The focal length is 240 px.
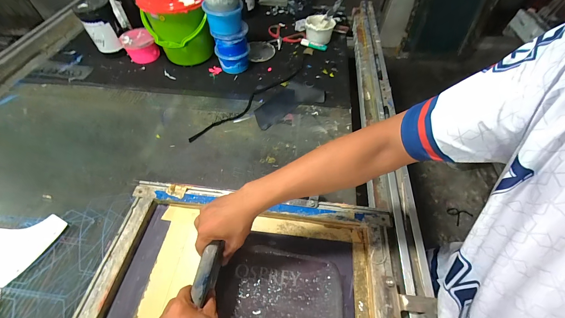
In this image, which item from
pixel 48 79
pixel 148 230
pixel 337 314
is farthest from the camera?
pixel 48 79

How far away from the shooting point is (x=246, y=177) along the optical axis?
1.930 feet

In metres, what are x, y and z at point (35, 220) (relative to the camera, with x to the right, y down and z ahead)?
(-0.538, 0.135, 0.521)

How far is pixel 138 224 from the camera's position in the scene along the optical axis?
493 mm

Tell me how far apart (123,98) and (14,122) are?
300 millimetres

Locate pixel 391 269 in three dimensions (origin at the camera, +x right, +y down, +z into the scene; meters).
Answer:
(0.207, 0.209, 0.453)

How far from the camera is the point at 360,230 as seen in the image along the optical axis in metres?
0.514

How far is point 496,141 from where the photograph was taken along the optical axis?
0.244 metres

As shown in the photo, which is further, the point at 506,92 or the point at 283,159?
the point at 283,159

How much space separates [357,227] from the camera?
51.6 centimetres

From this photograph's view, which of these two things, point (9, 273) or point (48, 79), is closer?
point (9, 273)

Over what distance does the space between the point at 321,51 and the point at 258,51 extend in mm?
249

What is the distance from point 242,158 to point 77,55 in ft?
2.565

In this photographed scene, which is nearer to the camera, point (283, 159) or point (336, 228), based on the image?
point (336, 228)

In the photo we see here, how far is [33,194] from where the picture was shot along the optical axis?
21.65 inches

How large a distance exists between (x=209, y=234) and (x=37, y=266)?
1.289 feet

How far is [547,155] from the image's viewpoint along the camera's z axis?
0.202 metres

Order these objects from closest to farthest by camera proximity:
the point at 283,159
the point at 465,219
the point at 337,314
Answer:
the point at 337,314 < the point at 283,159 < the point at 465,219

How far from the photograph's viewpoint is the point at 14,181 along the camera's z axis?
1.867 feet

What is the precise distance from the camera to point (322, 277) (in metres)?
0.461

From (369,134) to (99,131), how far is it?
0.694m

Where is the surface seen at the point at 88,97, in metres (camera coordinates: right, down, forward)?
(-0.588, -0.186, 0.725)

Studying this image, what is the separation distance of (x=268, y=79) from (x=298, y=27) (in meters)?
0.405
